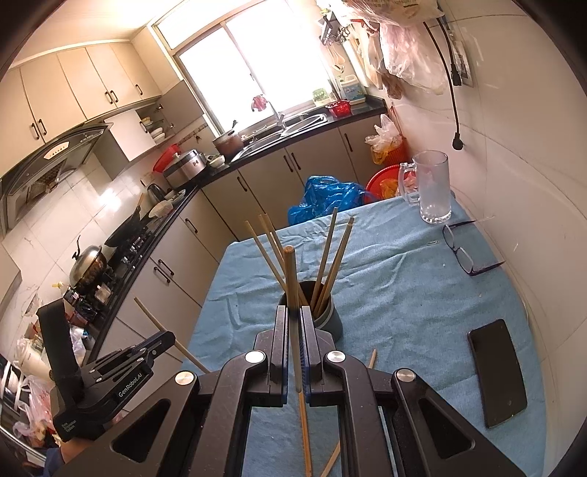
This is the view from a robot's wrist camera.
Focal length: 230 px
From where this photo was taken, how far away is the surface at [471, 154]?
~0.435 meters
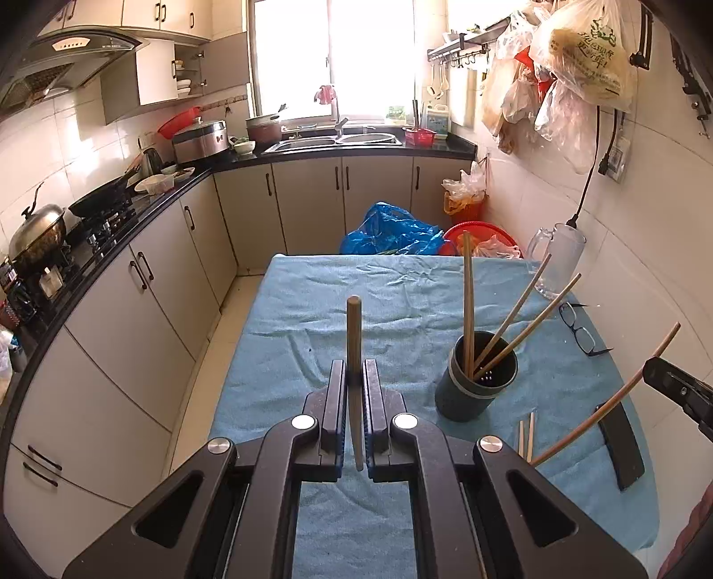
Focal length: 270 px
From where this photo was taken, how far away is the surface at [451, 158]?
~1.231 meters
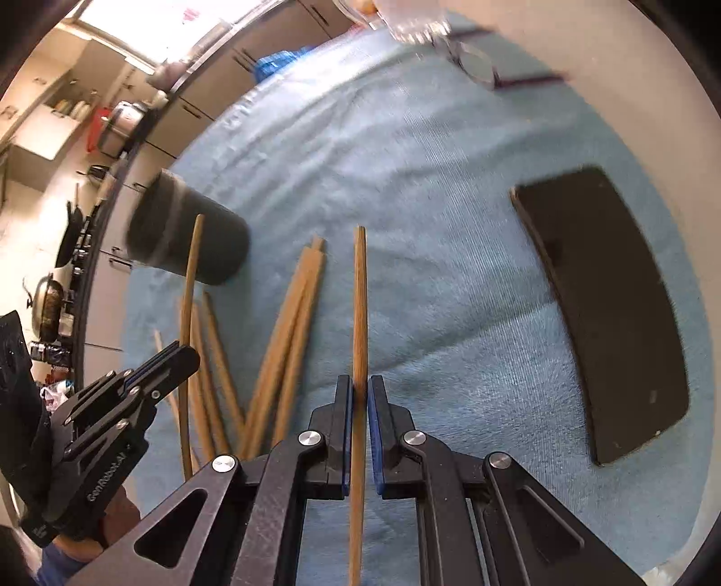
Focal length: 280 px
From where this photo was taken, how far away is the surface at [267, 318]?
~0.205 meters
